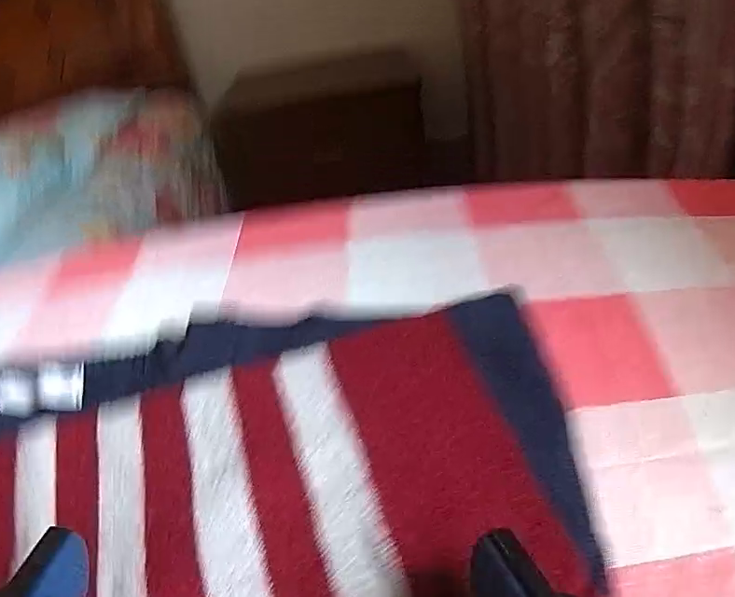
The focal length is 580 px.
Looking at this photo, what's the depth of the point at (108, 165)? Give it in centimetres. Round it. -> around 104 centimetres
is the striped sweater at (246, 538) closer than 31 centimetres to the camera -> yes
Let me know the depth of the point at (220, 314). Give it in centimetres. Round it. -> around 22 centimetres
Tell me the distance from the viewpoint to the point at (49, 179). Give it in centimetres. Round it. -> around 96 centimetres
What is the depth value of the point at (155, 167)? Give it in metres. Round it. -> around 1.09 metres
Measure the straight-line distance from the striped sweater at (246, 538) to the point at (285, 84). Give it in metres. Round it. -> around 1.31 metres
